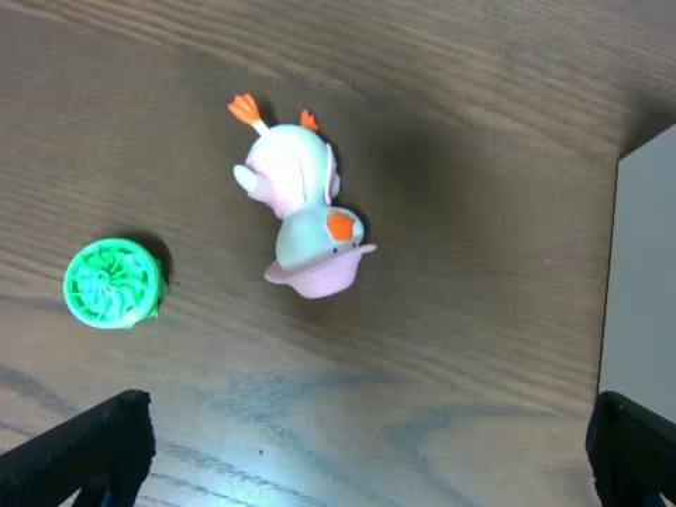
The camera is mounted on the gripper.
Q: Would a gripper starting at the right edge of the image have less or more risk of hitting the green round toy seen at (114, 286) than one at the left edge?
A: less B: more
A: A
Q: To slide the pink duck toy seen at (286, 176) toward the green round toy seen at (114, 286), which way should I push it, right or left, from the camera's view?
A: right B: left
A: B
